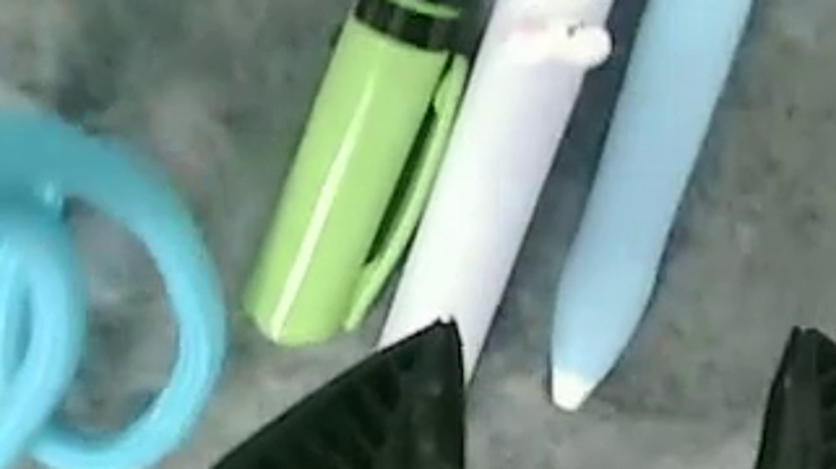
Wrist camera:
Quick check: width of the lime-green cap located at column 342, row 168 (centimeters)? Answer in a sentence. From the image, the width of the lime-green cap located at column 342, row 168 is estimated at 1.5 cm.
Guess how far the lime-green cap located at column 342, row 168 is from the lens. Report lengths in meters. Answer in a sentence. The distance between the lens and the lime-green cap located at column 342, row 168 is 0.133 m.
